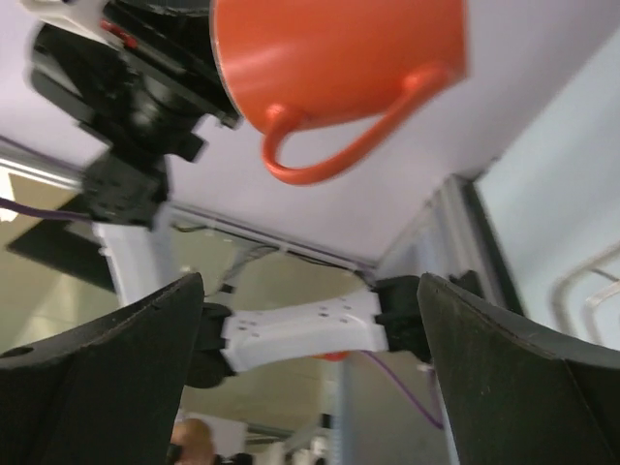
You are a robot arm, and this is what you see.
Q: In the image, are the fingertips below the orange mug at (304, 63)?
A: yep
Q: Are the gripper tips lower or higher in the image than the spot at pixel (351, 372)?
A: higher
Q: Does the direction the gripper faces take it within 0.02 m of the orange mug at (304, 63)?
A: nope
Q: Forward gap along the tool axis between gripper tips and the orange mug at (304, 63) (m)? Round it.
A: about 0.07 m
